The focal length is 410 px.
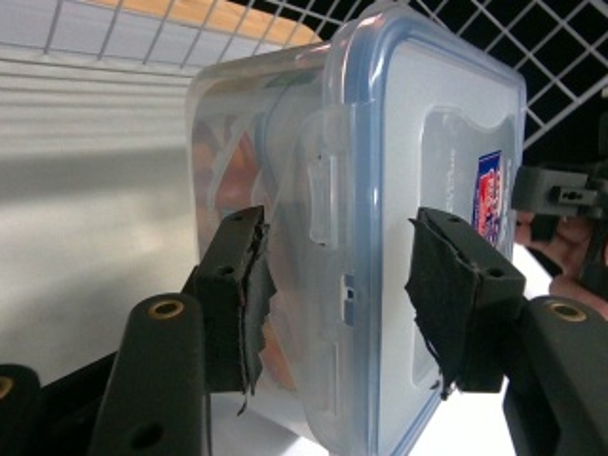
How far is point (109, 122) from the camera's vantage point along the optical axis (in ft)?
0.601

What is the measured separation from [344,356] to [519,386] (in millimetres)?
42

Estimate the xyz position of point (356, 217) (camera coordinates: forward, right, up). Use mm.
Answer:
(94, 12, 2)

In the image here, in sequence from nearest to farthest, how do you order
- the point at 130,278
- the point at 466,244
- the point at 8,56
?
the point at 466,244 < the point at 130,278 < the point at 8,56

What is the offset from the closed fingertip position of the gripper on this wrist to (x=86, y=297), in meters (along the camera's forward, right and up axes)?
(0.019, -0.080, -0.016)

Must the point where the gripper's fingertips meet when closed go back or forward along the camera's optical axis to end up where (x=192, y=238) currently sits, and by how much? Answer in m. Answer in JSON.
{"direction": "forward", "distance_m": 0.060}

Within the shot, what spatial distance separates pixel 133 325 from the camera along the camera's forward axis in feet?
0.211

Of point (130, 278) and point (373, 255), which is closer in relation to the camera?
point (373, 255)

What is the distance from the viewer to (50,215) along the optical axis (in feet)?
0.460

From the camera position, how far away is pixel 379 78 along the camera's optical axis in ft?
0.298

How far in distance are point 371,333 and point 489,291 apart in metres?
0.034

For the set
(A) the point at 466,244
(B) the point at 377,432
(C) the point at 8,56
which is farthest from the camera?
(C) the point at 8,56

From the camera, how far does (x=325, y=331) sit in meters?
0.104

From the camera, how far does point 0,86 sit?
0.525 ft

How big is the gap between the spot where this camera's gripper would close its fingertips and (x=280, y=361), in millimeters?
40

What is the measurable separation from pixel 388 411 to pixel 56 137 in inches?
6.19

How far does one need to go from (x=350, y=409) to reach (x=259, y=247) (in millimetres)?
47

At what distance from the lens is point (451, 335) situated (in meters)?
0.081

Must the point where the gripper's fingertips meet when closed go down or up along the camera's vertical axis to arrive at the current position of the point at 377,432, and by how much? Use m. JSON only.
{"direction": "down", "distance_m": 0.047}

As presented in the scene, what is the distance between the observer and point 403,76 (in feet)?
0.336

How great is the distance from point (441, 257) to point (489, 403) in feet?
0.704

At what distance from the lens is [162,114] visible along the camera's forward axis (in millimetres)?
209

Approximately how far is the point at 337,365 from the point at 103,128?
14.5 cm

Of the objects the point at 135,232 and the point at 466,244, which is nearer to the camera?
the point at 466,244

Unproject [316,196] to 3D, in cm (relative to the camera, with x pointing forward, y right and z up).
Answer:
(9.8, 0.3, 0.7)

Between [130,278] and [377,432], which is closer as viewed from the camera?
[377,432]

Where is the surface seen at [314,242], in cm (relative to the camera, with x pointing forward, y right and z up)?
(10.1, 0.3, -0.3)
